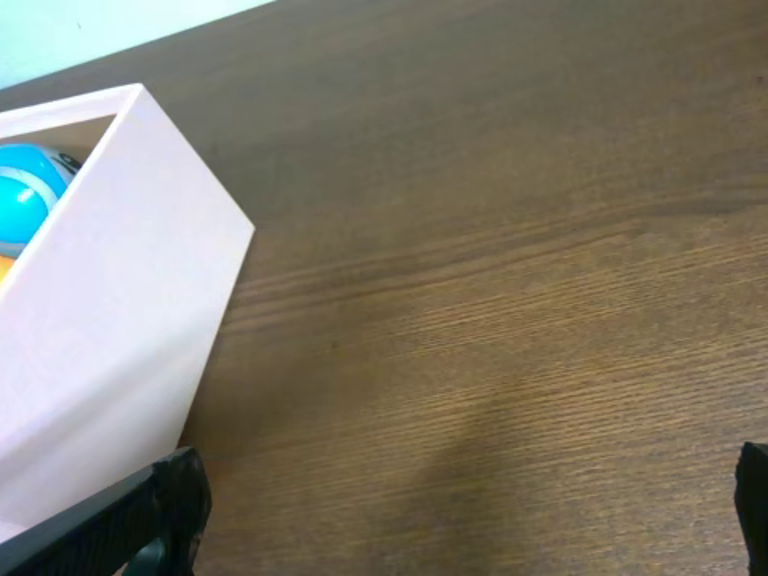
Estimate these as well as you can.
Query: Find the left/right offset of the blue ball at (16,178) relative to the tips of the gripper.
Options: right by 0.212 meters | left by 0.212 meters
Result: left by 0.212 meters
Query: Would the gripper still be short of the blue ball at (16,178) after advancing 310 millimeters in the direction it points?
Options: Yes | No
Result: No
